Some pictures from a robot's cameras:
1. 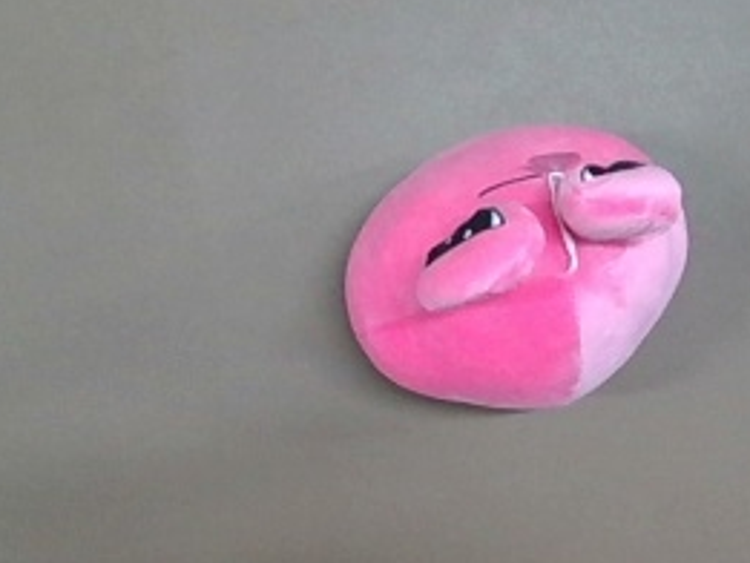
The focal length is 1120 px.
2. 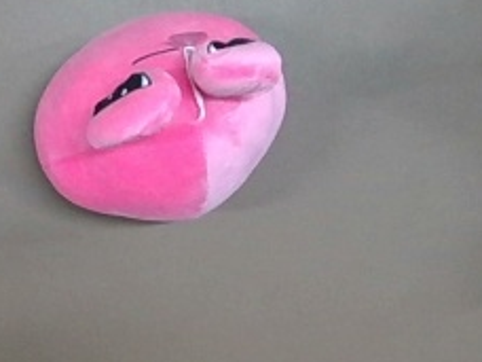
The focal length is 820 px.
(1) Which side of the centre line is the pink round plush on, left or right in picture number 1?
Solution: Right
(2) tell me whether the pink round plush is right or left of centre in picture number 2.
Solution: Left
